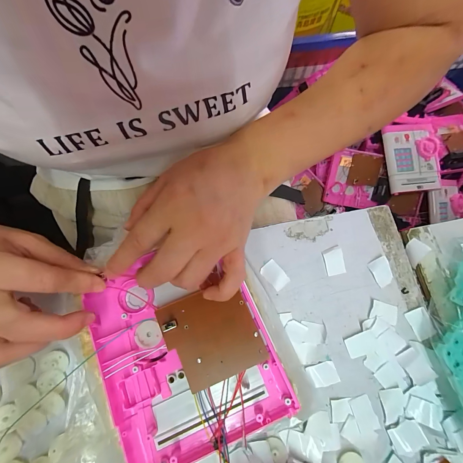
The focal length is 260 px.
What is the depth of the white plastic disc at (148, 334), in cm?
22.8
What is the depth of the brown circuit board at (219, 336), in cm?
21.9
